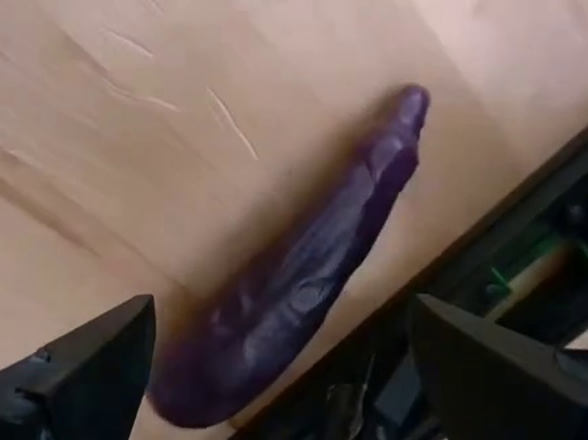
1. Hey, is the purple eggplant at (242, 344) within 3 cm of your fingertips right now? Answer yes or no.
No
